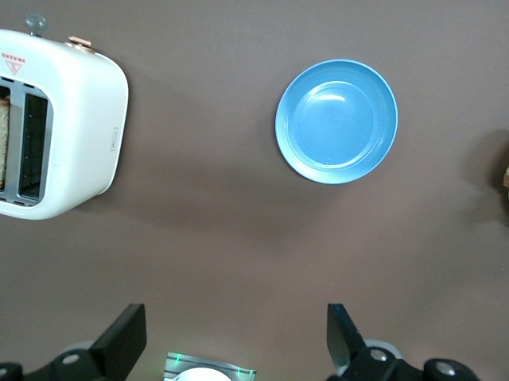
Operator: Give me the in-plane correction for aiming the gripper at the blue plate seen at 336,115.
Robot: right: 14.2 cm; up: 16.2 cm
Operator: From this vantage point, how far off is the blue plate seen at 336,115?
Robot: about 51.3 cm
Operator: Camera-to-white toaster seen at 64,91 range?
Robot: about 35.2 cm
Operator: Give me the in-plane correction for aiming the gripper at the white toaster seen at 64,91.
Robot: left: 21.2 cm; up: 16.3 cm
